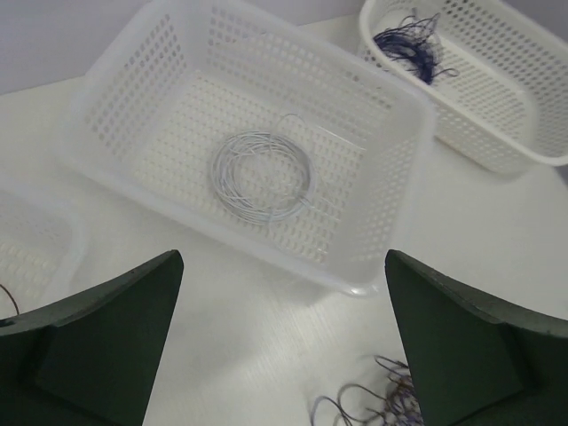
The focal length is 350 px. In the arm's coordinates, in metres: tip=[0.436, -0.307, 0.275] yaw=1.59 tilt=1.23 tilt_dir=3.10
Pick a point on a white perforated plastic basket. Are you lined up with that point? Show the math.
White perforated plastic basket: pixel (198, 73)
Going straight down, the gripper lands at: (233, 312)
Error right in the picture ≈ -0.061 m
Error up in the picture ≈ 0.316 m
Picture right, in the arm's axes = (cos(yaw), sin(yaw)) = (cos(1.59), sin(1.59)) = (-0.019, 1.000)
Picture up, in the arm's axes = (-sin(yaw), cos(yaw)) = (-1.000, -0.019)
Move = error right × picture right + error up × picture up = -0.061 × (-0.019, 1.000) + 0.316 × (-1.000, -0.019) = (-0.315, -0.067) m
Goal = tip + move = (0.436, -0.307) + (-0.315, -0.067) = (0.121, -0.374) m
Length of the move = √((-0.315)² + (-0.067)²) = 0.322 m
Lined up (within 0.02 m)? 0.322 ≥ 0.02, so no
